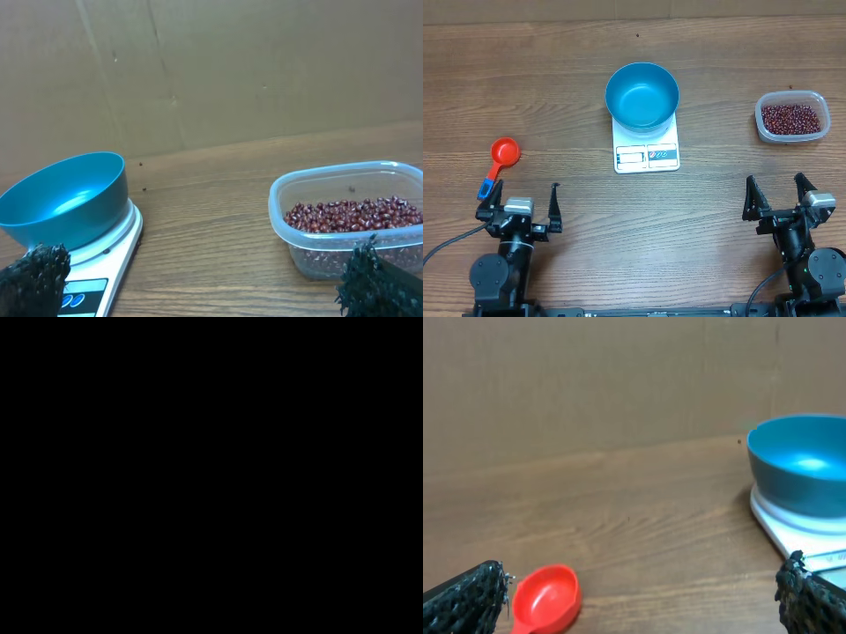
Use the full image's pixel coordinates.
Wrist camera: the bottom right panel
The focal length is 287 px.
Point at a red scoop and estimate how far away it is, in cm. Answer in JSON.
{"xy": [546, 598], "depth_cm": 29.0}
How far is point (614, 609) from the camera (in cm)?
28.7
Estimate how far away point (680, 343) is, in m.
0.531
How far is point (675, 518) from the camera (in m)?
0.399
